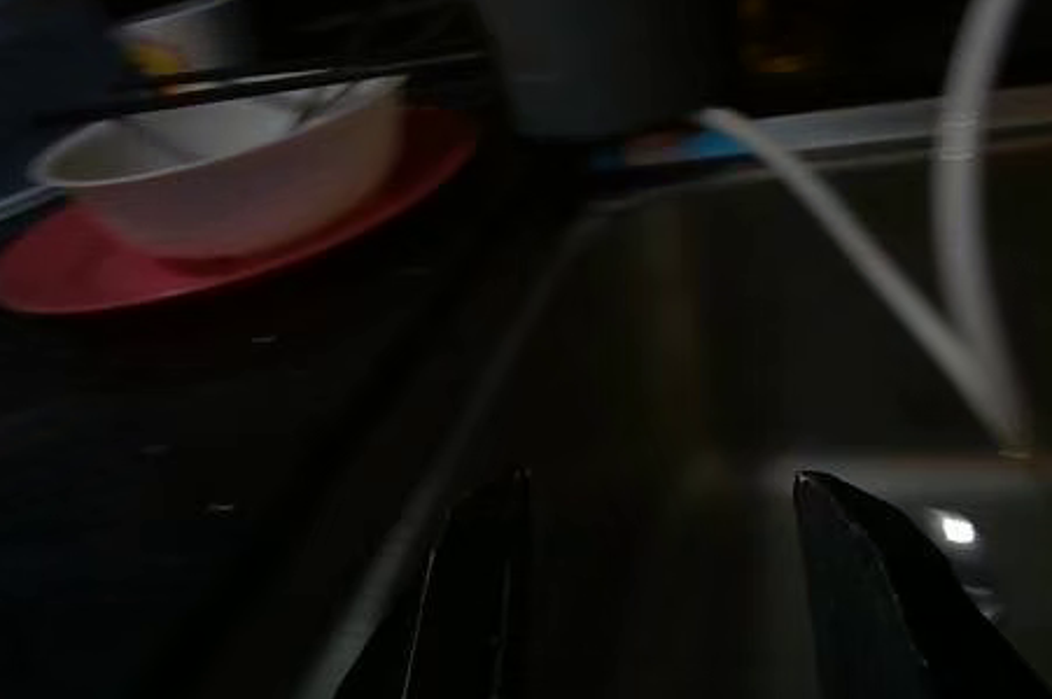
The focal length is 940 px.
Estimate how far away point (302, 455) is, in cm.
26.4
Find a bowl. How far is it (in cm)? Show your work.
Location: (232, 178)
Edges: (75, 201), (398, 153)
Apparent span = √((398 - 75)² + (201 - 153)²) = 327 px
Physical span ≈ 12.7 cm
Depth = focal length · physical span / apparent span = 940 · 12.7 / 327 = 36.5 cm
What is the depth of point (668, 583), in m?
0.47
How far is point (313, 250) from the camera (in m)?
0.35
